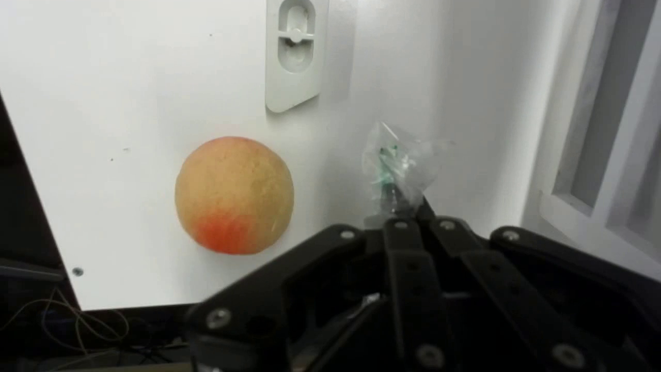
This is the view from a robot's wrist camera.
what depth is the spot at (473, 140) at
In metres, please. I'd say 0.277 metres.
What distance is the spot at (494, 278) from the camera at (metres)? That's 0.093 metres.
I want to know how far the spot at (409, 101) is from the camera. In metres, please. 0.262 metres.
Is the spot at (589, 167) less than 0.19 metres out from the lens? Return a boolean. false
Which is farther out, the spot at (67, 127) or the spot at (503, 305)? The spot at (67, 127), by depth.
